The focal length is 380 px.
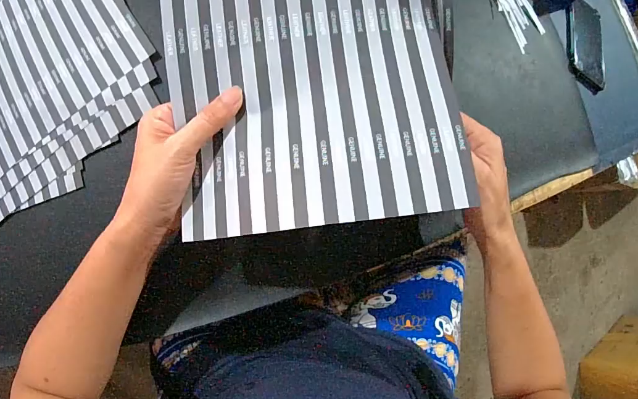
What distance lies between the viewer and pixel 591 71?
0.445m

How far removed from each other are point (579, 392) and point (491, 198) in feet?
6.083

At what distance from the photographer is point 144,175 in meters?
0.246

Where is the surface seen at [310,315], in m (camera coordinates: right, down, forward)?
(-0.010, 0.140, 0.440)

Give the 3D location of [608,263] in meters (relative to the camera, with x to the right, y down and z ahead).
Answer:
(1.447, 0.330, 1.459)

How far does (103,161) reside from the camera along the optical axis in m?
0.313

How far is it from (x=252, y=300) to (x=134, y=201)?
0.151 m

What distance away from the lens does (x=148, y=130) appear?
25.7cm

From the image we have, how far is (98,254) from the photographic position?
0.244 meters

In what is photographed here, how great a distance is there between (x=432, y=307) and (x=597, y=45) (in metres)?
0.495

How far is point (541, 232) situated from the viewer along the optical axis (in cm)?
134.4

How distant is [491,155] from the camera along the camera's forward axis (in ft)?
0.934

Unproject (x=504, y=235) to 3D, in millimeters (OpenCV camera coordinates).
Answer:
(155, 31, 290)

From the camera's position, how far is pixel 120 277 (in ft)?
0.820

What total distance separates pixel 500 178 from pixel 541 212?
132.6 centimetres

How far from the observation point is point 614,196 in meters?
1.521
